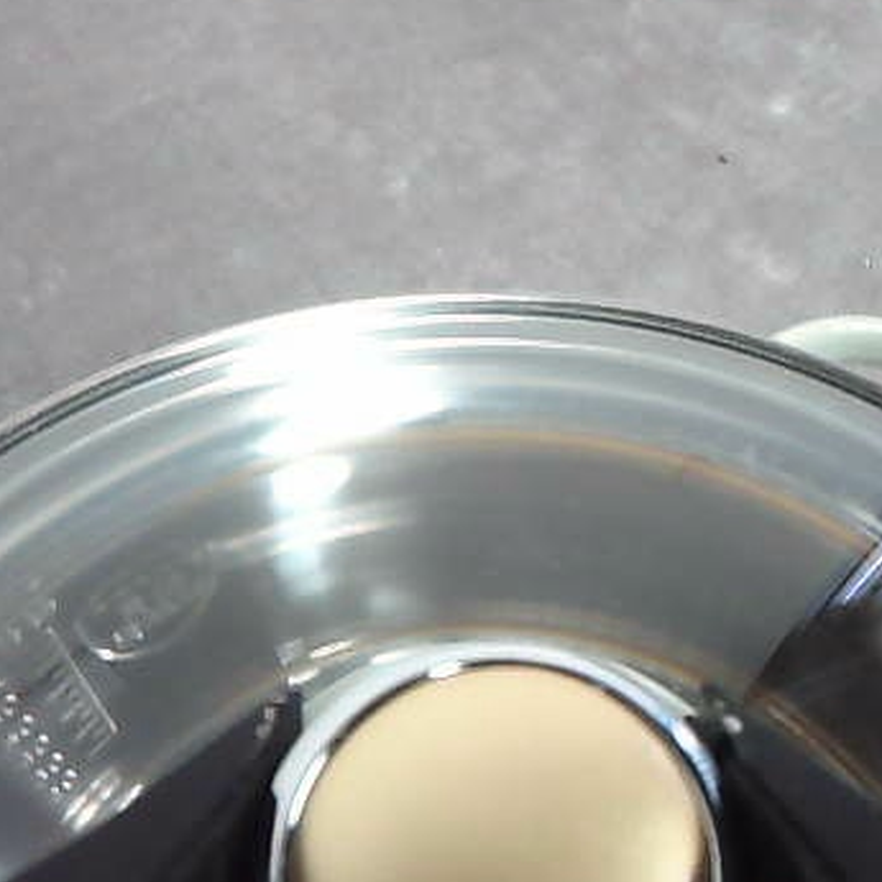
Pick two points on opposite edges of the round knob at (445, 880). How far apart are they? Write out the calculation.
Real span ≈ 3.7 cm
Edges: (287, 880), (714, 880)
Span in the image = 714 − 287 = 427 px
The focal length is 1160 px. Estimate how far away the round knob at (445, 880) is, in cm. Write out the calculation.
Depth = focal length × real span ÷ span in the image = 1160 × 3.7 ÷ 427 = 10.1 cm
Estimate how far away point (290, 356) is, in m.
0.208
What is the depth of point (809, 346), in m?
0.255
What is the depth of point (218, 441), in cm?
20.4
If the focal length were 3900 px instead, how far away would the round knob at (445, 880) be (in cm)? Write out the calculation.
Depth = focal length × real span ÷ span in the image = 3900 × 3.7 ÷ 427 = 33.8 cm
